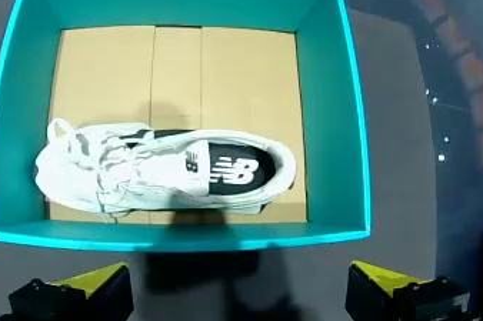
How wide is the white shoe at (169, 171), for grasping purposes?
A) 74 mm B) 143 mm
A) 74 mm

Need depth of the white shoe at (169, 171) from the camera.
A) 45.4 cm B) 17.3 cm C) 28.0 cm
C) 28.0 cm

